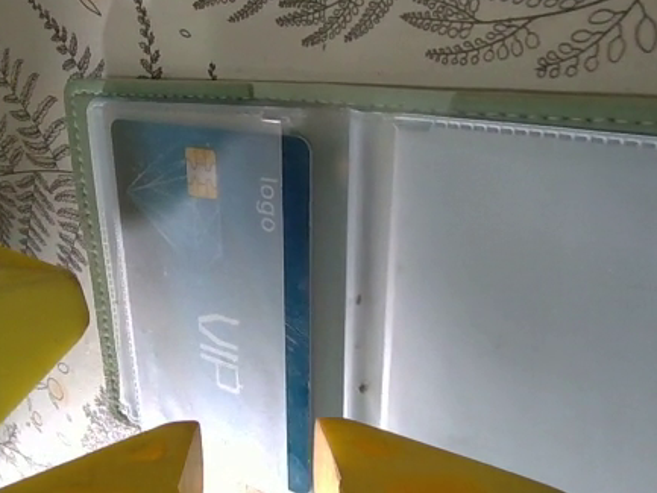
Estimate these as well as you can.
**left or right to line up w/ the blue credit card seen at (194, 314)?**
left

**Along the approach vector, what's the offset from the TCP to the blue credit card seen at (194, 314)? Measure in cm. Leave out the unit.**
5.1

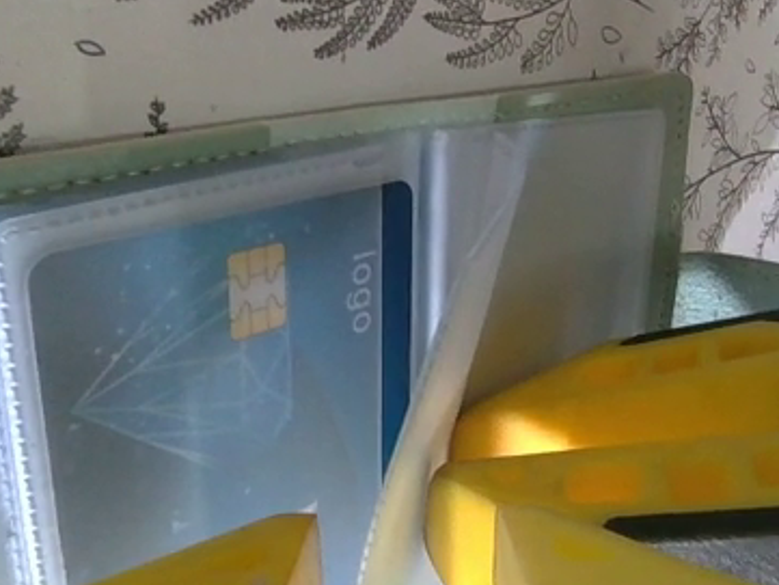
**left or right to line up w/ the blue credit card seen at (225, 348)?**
left

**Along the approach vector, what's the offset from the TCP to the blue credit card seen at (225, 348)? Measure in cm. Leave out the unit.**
1.5

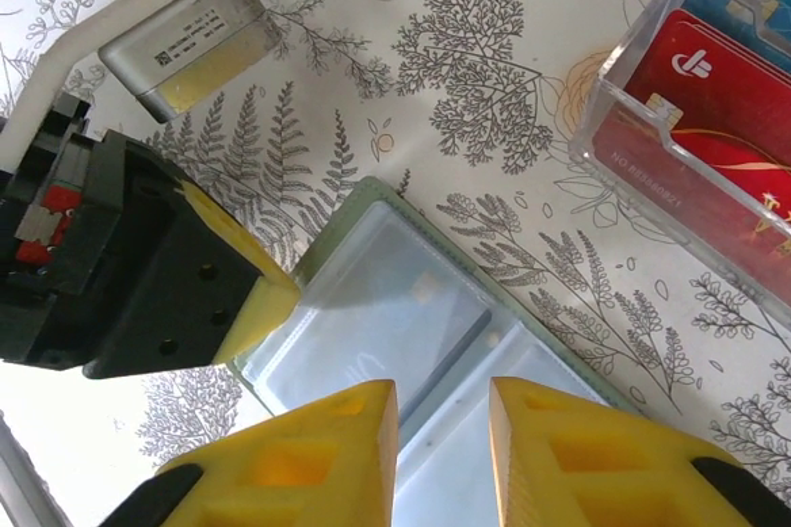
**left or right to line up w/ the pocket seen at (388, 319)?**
left

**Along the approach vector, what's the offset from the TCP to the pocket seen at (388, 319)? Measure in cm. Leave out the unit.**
9.4

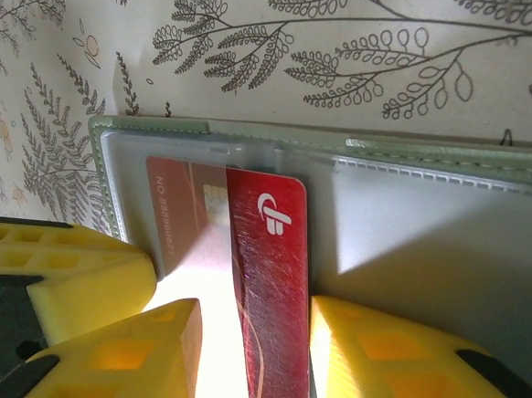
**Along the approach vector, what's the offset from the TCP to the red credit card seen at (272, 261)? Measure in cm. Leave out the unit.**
0.6

